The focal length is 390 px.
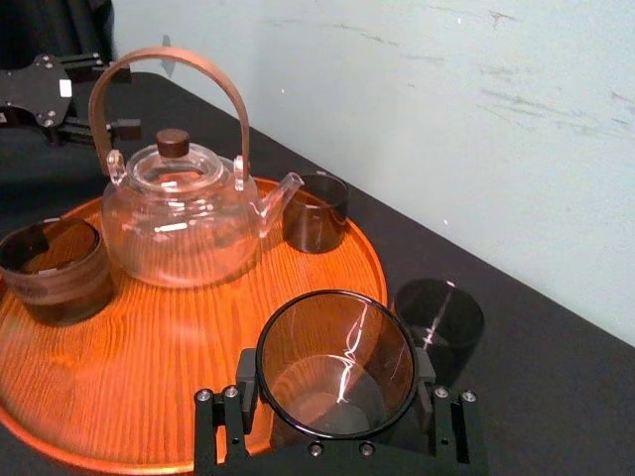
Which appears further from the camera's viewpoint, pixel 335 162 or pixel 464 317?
pixel 335 162

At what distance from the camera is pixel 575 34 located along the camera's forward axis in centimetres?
30.0

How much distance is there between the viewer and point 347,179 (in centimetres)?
54.7

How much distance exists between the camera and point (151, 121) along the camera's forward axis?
64.1cm

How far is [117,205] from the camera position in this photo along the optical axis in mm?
320

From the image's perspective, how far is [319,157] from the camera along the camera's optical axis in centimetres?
57.1

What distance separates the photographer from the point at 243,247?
35.2 centimetres

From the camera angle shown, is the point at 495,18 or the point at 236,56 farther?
the point at 236,56

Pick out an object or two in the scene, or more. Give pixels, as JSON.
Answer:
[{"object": "held glass", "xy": [336, 361]}]

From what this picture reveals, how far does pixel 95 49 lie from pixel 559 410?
113.9cm

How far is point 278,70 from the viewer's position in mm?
561

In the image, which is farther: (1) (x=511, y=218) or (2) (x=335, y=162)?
(2) (x=335, y=162)

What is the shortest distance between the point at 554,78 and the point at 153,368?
0.393m

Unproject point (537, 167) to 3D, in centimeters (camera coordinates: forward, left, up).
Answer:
(35.9, -20.2, 7.1)

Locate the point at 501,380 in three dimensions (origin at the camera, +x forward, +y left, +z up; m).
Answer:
(0.308, -0.144, -0.109)

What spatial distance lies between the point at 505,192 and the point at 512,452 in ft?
0.781

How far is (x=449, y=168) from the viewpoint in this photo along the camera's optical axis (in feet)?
1.394

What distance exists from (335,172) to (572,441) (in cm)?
40.6
